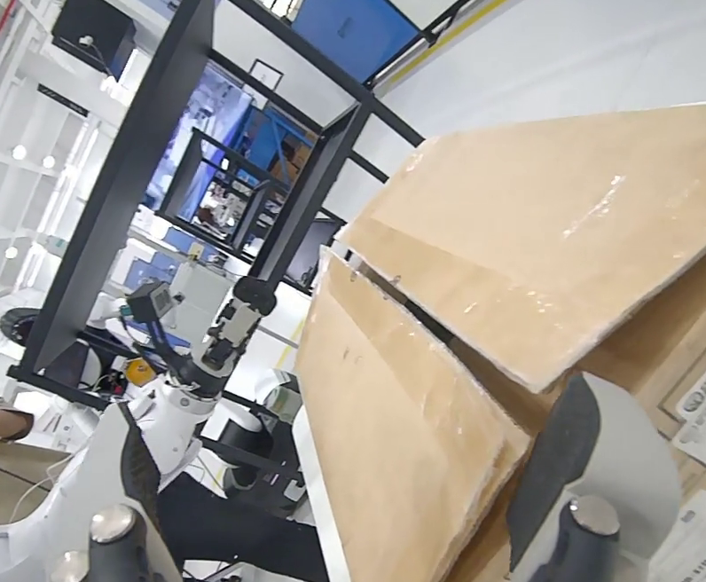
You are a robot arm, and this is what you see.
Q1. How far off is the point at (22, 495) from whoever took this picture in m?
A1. 0.715 m

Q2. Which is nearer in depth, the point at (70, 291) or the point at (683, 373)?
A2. the point at (683, 373)

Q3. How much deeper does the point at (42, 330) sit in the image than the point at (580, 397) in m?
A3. 0.640 m

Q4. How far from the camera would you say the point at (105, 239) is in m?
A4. 0.834 m

